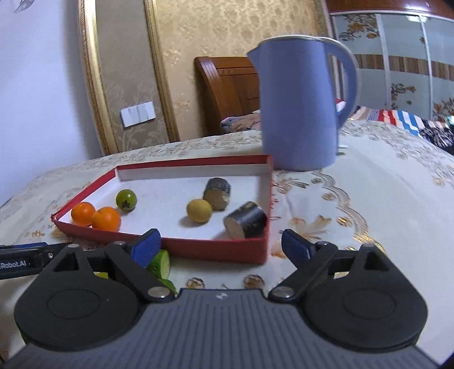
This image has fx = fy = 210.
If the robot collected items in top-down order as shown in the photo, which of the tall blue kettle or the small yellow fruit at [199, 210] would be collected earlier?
The tall blue kettle.
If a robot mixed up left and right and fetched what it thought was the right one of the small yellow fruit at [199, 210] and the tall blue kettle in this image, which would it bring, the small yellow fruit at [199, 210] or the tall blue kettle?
The small yellow fruit.
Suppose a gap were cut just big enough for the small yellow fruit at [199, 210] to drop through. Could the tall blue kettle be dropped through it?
No.
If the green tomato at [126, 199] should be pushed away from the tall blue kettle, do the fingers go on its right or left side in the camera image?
Right.
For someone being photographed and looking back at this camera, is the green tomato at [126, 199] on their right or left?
Right.
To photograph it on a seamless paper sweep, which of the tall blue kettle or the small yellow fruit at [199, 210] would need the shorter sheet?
The small yellow fruit.
